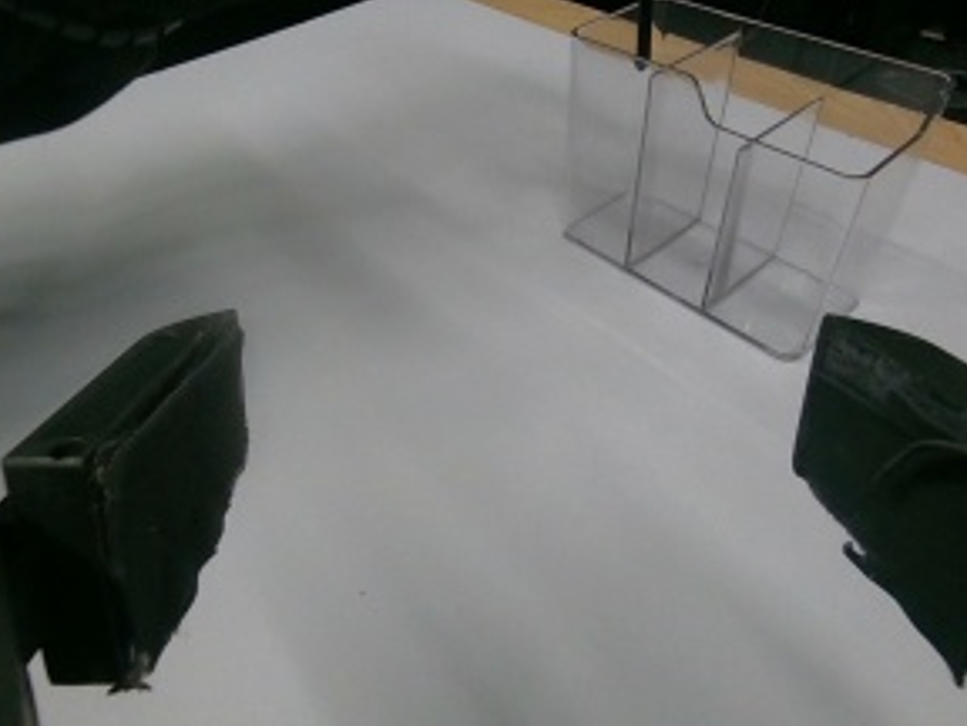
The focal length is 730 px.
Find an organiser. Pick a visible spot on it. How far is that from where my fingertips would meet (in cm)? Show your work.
Where the fingertips would meet: at (506, 364), depth ≈ 11.2 cm
Organiser: at (777, 213), depth ≈ 26.1 cm
Ahead = object depth - fingertip depth = 26.1 - 11.2 = 14.9 cm
Right of the fingertips ≈ 10.9 cm
Down from the fingertips ≈ -4.5 cm
Straight-line distance = √(ahead² + right² + down²) = √(14.9² + 10.9² + (-4.5)²) = 19.0 cm
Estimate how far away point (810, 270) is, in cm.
26.3
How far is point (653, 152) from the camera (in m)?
0.290
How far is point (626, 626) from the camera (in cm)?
21.9
